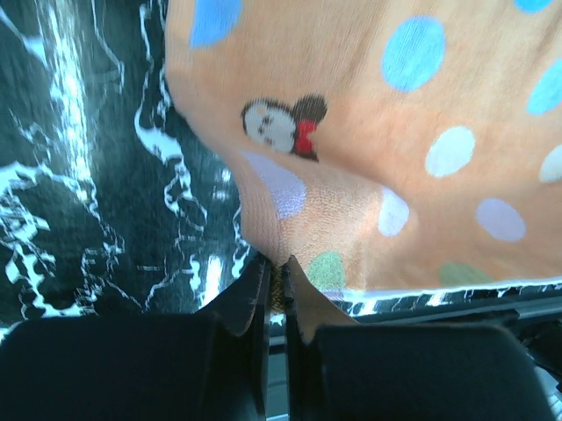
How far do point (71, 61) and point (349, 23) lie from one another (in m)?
0.147

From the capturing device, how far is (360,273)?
0.698 ft

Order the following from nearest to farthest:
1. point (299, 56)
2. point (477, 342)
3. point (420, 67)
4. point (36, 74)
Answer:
point (477, 342)
point (36, 74)
point (299, 56)
point (420, 67)

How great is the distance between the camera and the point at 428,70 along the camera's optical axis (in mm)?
223

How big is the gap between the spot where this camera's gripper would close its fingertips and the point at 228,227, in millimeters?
104

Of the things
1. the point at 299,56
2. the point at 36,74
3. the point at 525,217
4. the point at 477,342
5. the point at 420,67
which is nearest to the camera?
the point at 477,342

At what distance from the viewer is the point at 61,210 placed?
20.2 centimetres

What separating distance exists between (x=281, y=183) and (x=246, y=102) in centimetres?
6.8

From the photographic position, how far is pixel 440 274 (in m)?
0.251

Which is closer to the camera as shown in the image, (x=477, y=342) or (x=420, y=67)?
(x=477, y=342)

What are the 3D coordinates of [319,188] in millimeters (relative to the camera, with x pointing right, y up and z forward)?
(19, 13, 176)

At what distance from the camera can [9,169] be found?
18.1cm

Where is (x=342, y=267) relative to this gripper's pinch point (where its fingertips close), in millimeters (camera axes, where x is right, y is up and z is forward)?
(37, -12, 50)

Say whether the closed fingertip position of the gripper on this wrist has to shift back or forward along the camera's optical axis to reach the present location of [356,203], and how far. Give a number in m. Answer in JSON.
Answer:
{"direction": "forward", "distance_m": 0.050}

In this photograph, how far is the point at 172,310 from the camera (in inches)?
10.72

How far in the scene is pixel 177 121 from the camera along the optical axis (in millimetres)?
195

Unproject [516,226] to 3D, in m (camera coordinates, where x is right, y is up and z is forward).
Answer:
(0.209, -0.012, 0.301)

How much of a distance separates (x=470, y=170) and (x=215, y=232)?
0.215m

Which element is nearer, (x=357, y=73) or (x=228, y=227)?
(x=357, y=73)

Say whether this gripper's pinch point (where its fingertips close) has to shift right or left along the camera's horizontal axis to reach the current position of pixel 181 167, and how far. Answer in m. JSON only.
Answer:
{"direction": "left", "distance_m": 0.060}

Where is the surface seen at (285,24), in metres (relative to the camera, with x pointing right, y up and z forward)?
(0.002, 0.101, 0.182)

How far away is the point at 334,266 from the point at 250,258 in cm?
7.8

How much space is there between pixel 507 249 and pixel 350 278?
0.168 metres

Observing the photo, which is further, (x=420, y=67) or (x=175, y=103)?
(x=420, y=67)

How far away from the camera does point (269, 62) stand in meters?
0.190

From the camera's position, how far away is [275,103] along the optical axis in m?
0.202
